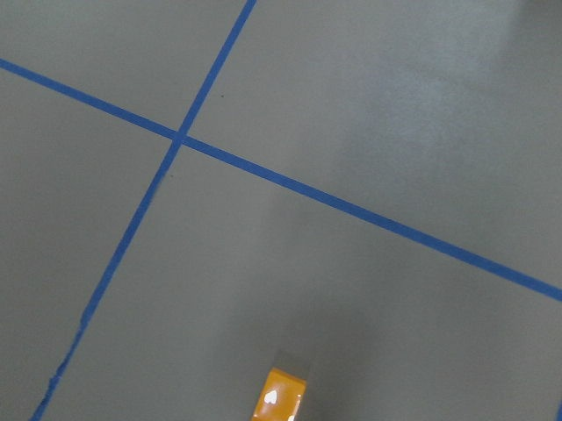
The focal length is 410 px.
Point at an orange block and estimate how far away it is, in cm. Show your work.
Position in the image: (284, 389)
Opposite edges: (260, 393), (297, 407)
Size in pixels = √((297 - 260)² + (407 - 393)²) = 40 px
Real size ≈ 3.1 cm
Depth = focal length · real size / size in pixels = 410 · 3.1 / 40 = 31.8 cm
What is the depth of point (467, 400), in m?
0.33
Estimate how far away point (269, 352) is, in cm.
35.7
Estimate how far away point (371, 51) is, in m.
0.41
